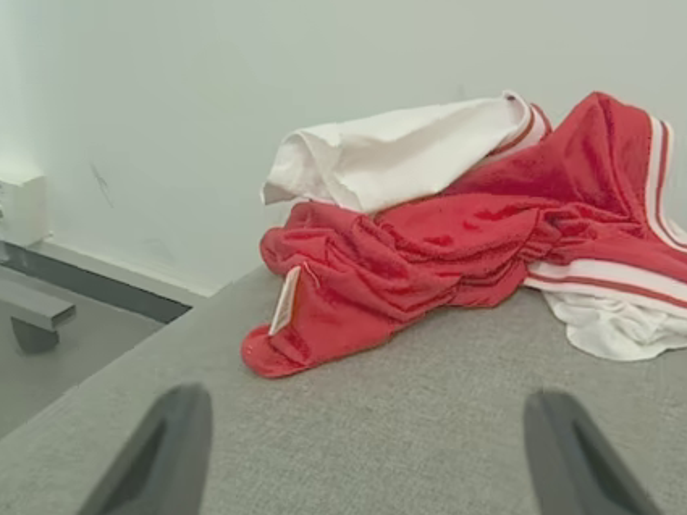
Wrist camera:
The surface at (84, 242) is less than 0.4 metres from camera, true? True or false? false
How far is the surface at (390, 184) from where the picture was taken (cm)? 40.4 centimetres
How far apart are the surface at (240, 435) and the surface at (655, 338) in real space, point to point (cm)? 20.1 centimetres
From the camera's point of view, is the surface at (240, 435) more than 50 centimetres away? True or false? false
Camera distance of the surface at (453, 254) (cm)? 38.6 centimetres
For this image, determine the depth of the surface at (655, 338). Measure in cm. 36.7 centimetres
